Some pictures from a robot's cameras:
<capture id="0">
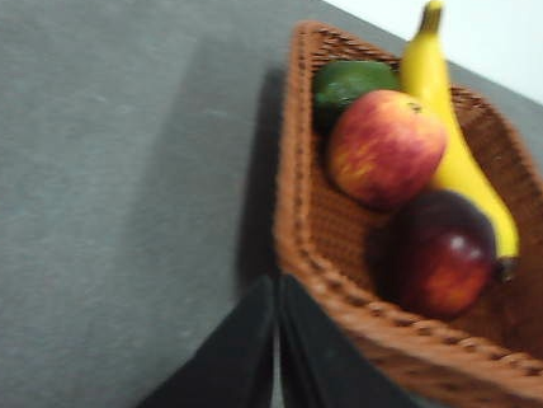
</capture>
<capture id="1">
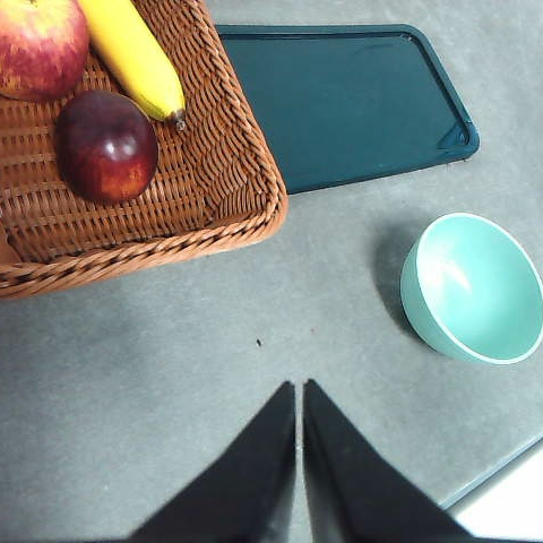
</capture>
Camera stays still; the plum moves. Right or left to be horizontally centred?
Right
